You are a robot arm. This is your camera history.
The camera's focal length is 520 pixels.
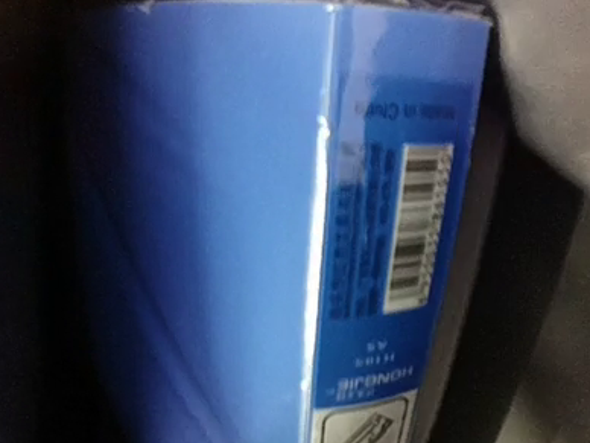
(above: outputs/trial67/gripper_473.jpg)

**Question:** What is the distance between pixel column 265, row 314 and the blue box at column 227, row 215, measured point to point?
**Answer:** 1.5 centimetres

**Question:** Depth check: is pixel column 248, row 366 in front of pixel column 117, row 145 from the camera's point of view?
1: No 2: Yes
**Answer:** 2

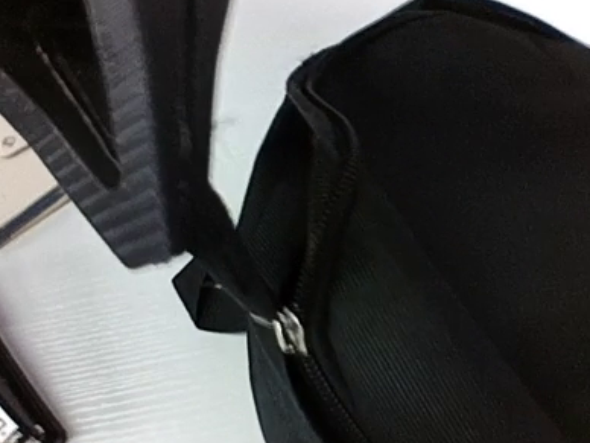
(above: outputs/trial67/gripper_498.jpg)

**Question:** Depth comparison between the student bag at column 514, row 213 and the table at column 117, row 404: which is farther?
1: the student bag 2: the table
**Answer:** 2

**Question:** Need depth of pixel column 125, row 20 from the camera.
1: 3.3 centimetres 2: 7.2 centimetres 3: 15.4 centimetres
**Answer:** 2

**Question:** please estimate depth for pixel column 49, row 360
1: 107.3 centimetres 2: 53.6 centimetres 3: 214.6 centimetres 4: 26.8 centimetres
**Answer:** 4

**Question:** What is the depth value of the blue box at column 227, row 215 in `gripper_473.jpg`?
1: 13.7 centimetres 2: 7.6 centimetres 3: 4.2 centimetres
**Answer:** 2

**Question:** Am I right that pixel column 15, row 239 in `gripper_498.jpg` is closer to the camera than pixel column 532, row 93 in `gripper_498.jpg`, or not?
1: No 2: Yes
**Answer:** 1

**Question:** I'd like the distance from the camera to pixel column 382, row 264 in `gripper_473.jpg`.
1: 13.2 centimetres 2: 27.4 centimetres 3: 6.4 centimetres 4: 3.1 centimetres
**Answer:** 3

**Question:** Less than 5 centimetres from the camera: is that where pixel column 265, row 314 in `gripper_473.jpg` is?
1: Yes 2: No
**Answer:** 2

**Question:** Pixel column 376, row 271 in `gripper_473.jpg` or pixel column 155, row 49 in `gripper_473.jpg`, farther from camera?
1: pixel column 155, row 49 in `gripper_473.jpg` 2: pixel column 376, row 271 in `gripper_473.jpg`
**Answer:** 1

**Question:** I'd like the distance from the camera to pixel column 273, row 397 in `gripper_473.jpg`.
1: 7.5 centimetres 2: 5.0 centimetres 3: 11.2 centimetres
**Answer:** 1

